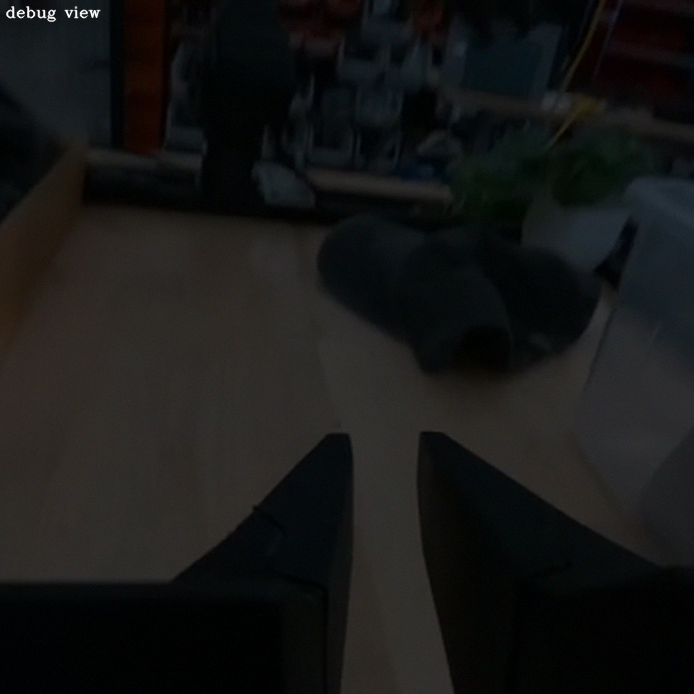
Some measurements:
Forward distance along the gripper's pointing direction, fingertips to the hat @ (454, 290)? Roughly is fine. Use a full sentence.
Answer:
Depth-wise, along the approach, the hat @ (454, 290) lies in front of the fingers by 0.31 metres.
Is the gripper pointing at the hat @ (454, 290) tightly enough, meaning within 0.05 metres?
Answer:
no
